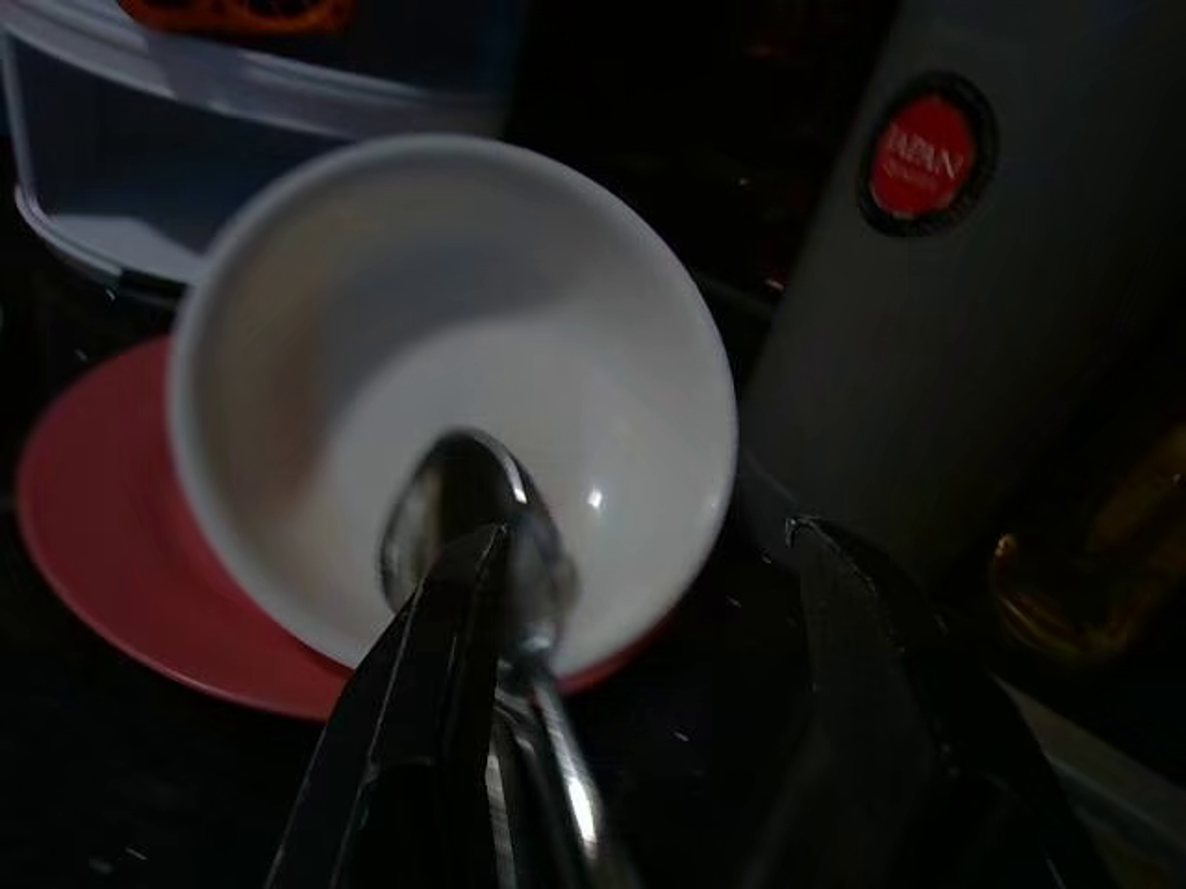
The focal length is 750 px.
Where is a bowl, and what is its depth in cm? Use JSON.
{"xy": [464, 352], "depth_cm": 23.2}
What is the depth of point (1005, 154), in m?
0.214
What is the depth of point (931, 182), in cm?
22.9
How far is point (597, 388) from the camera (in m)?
0.236
